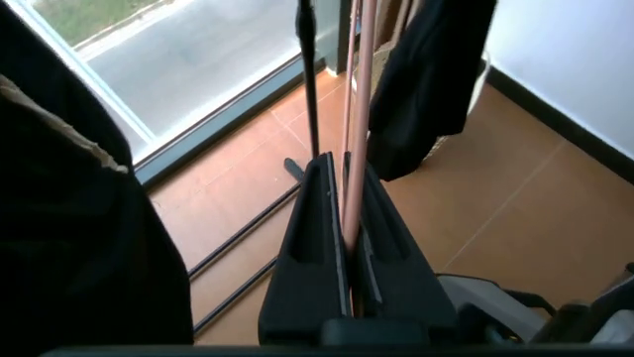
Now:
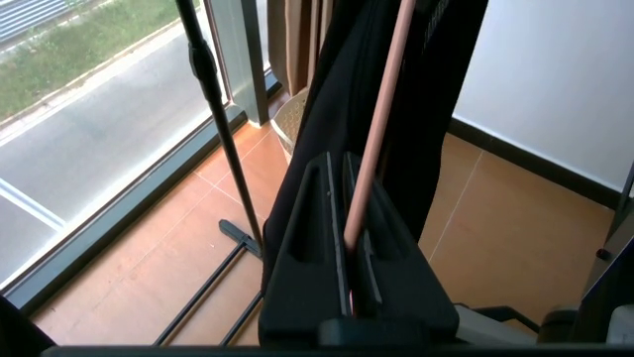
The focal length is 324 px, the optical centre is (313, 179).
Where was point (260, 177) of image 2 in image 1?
[328, 126]
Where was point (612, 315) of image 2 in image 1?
[613, 316]
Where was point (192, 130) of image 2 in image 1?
[274, 69]
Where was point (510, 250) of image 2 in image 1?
[561, 246]
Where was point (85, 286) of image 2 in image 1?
[170, 190]
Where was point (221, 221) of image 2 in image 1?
[286, 159]
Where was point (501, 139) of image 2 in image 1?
[589, 131]
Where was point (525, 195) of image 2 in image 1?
[598, 196]
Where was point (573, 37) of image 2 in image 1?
out of view
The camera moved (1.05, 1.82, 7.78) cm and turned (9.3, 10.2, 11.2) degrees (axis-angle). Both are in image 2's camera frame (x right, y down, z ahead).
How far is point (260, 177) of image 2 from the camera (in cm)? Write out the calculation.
Same point in image 1: (328, 126)
Lens distortion: small
Without the rotation = (328, 126) rotated by (-9.3, -10.2, -11.2) degrees = (265, 182)
Parallax in x = 265 − 260 = 5 px, too small to triangulate
Depth by eye ≈ 134.2 cm
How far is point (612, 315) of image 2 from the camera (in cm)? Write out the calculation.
Same point in image 1: (613, 316)
Lens distortion: too large to triangulate
Depth by eye ≈ 27.3 cm
